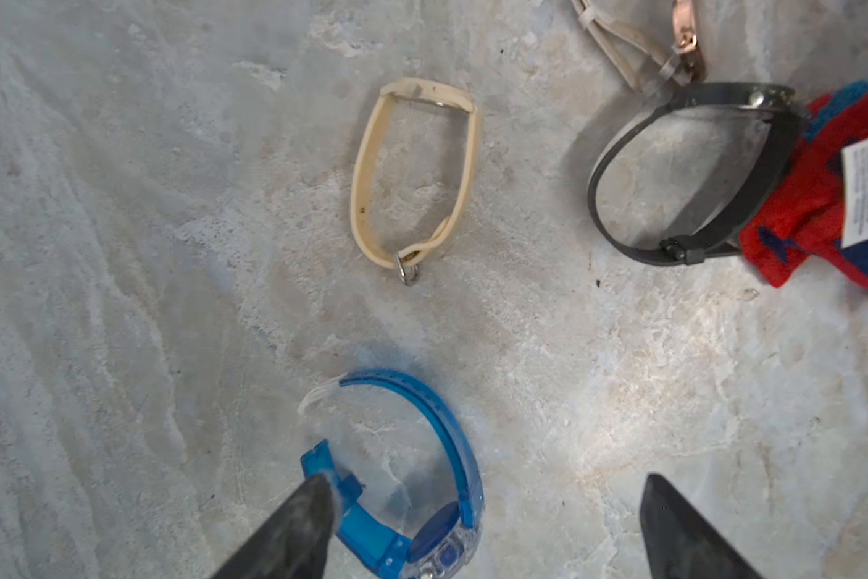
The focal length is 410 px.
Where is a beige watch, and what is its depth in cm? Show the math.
Position in the image: (417, 89)
Edges: (386, 267), (440, 82)
Size in the image = √((440 - 386)² + (267 - 82)²) = 193 px
Real size ≈ 7.4 cm
Depth = focal length · real size / size in the image = 410 · 7.4 / 193 = 15.7 cm
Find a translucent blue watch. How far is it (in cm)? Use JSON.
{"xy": [417, 563], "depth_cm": 16.7}
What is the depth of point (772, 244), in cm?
16.9
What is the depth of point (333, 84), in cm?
18.7
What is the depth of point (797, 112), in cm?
14.1
